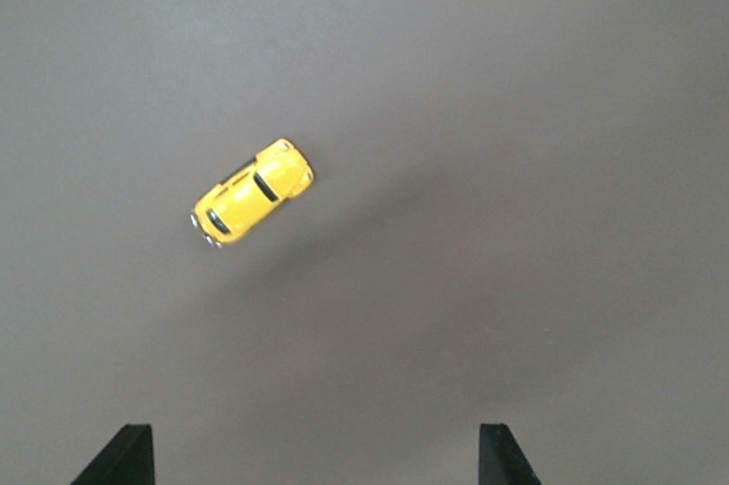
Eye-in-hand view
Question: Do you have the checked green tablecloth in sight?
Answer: no

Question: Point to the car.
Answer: [251, 191]

